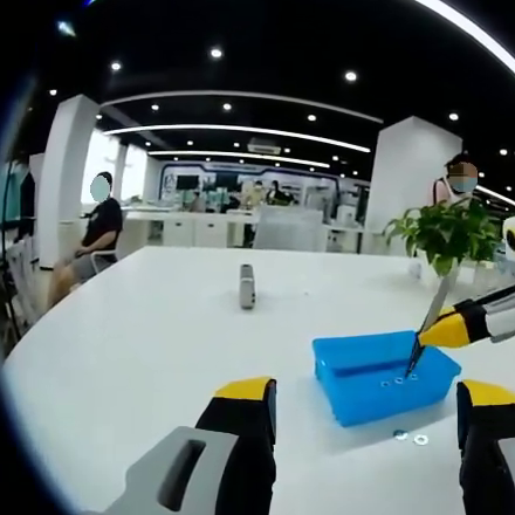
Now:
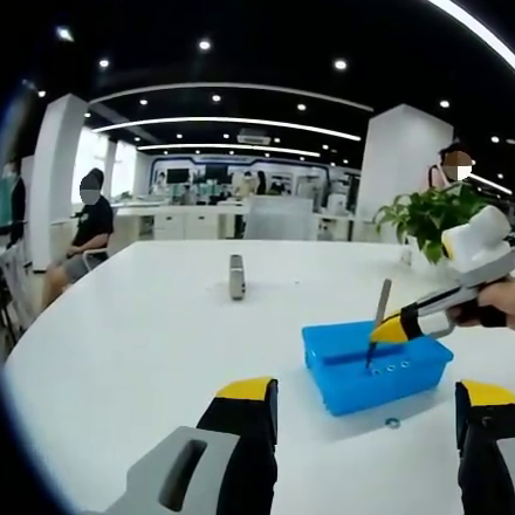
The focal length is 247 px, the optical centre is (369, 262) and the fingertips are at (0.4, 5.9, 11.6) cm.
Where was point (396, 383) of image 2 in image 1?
[404, 395]
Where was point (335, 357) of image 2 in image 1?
[345, 369]
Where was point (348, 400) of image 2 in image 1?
[357, 412]
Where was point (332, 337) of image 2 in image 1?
[343, 349]
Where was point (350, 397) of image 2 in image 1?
[359, 408]
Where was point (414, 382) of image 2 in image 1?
[423, 394]
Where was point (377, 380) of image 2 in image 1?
[386, 393]
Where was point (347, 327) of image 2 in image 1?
[357, 339]
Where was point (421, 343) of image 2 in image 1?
[430, 356]
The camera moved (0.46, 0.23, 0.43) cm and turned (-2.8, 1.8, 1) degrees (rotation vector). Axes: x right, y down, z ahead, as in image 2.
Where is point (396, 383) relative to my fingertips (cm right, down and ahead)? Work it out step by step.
Same point in image 1: (404, 395)
Lens distortion: too large to triangulate
Estimated depth ≈ 24.9 cm
Right of the camera ≈ 3.0 cm
Down from the camera ≈ 13.4 cm
Offset = (right, down, depth) − fingertips = (3.0, 13.4, 24.9) − (0.4, 5.9, 11.6) = (2.6, 7.5, 13.3) cm
Between the fingers? no
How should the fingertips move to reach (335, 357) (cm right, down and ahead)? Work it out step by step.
Same point in image 1: (345, 369)
Lens distortion: small
With the camera's turn undone = (345, 369) rotated by (2.8, -1.8, -1) degrees = (339, 356)
Shift in x = 339 − 335 = 4 px, too small to triangulate
Estimated depth ≈ 32.8 cm
Right of the camera ≈ -4.8 cm
Down from the camera ≈ 13.5 cm
Offset = (right, down, depth) − fingertips = (-4.8, 13.5, 32.8) − (0.4, 5.9, 11.6) = (-5.2, 7.6, 21.2) cm
Between the fingers? no
